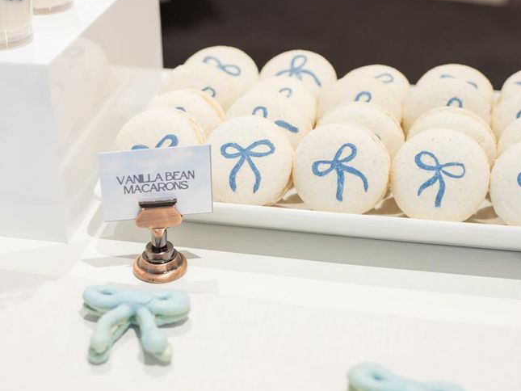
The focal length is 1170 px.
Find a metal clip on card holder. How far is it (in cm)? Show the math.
Location: (159, 245)
Endpoints: (158, 200), (160, 282)
Size in the image = √((160 − 158)² + (282 − 200)²) = 82 px
True size ≈ 4.1 cm
Depth = focal length × true size / size in the image = 1170 × 4.1 / 82 = 58.5 cm
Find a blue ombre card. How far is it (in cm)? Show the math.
Location: (156, 180)
Endpoints: (101, 185), (210, 174)
Size in the image = √((210 − 101)² + (185 − 174)²) = 110 px
True size ≈ 5.3 cm
Depth = focal length × true size / size in the image = 1170 × 5.3 / 110 = 56.4 cm
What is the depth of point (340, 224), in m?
0.602
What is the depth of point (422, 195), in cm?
59.6
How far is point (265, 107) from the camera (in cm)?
63.9
